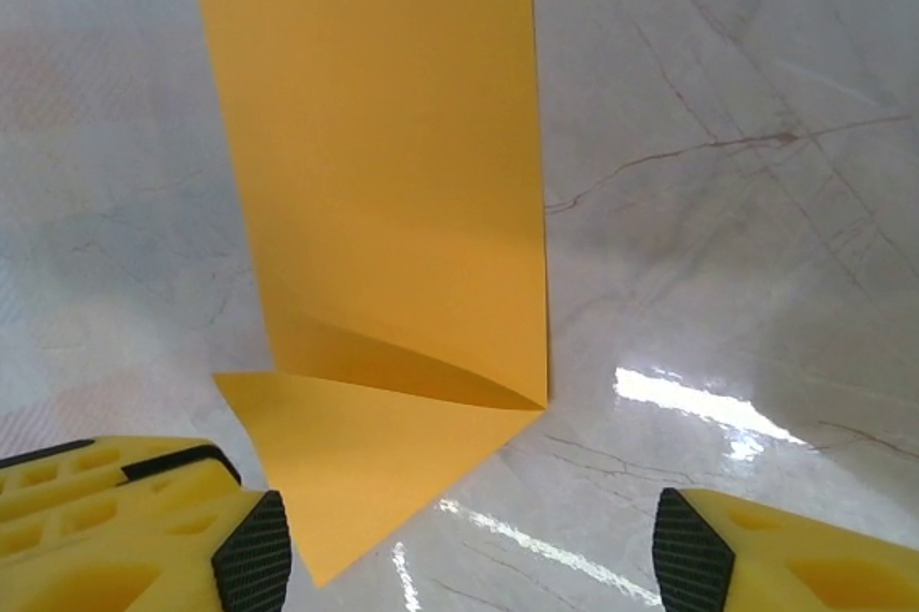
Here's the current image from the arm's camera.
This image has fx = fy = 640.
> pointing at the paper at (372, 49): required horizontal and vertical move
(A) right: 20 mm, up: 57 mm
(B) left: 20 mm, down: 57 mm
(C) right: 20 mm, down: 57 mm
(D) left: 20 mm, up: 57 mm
D
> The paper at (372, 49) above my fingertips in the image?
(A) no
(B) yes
B
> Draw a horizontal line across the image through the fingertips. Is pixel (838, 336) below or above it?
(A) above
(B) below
A
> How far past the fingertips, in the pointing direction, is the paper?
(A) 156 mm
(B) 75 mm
B
